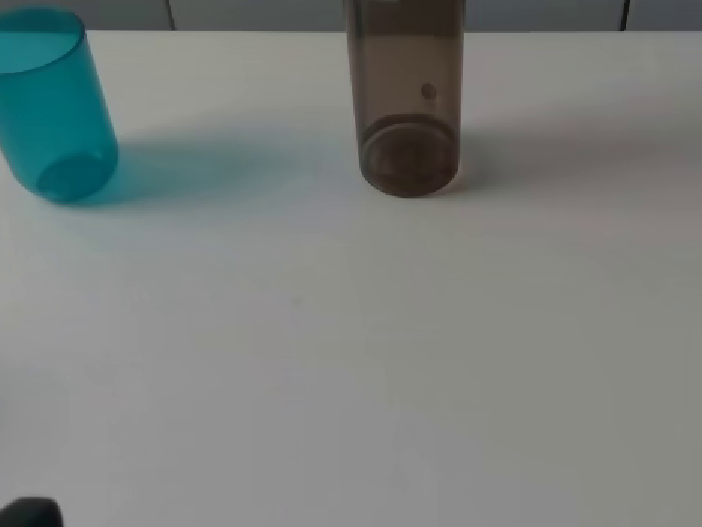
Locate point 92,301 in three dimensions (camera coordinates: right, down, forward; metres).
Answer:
(-0.125, 0.019, 0.448)

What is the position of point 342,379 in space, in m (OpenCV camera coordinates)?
(-0.004, 0.052, 0.404)

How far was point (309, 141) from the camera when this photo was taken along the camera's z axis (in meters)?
0.53

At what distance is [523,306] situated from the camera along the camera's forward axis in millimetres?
429

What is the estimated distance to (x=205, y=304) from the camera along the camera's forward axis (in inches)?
17.41

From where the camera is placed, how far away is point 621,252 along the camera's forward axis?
45.1 cm

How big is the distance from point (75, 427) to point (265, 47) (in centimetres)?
30.5

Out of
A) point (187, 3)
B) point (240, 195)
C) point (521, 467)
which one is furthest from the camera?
point (187, 3)

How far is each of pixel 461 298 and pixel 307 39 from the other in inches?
9.94

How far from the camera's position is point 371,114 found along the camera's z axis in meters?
0.46

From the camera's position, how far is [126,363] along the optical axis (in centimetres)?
42.0

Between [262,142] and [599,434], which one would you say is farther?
[262,142]

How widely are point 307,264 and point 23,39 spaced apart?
195 millimetres

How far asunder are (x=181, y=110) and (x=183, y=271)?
0.14 meters

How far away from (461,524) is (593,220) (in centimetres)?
19.2

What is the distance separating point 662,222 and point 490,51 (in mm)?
182

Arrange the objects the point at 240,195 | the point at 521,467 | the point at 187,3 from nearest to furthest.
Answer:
the point at 521,467 → the point at 240,195 → the point at 187,3

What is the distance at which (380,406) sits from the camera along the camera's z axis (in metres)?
0.39

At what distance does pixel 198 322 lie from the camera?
435 millimetres

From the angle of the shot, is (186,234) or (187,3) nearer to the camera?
(186,234)

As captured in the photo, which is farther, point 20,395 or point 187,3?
point 187,3

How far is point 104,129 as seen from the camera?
49.8cm

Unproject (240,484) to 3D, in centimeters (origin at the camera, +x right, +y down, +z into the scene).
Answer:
(-4.5, 8.9, 36.8)
